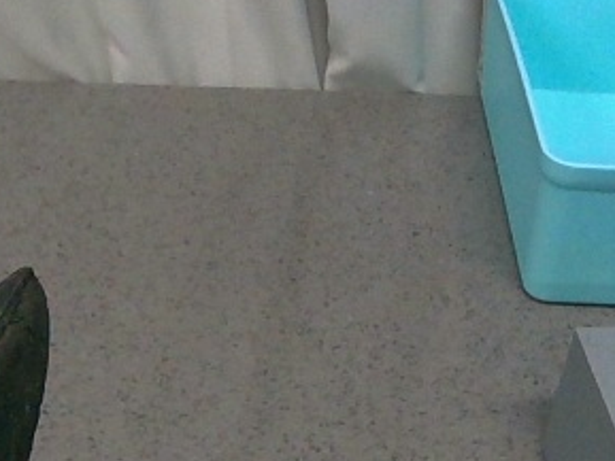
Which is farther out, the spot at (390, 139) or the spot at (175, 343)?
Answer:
The spot at (390, 139) is more distant.
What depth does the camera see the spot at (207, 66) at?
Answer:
Maybe 639 mm.
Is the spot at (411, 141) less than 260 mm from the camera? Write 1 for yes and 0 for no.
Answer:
0
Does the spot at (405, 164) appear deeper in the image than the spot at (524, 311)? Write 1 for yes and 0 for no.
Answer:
1
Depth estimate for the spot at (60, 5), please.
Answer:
It's about 613 mm away.
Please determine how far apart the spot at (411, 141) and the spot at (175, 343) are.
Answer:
Best guess: 237 mm.
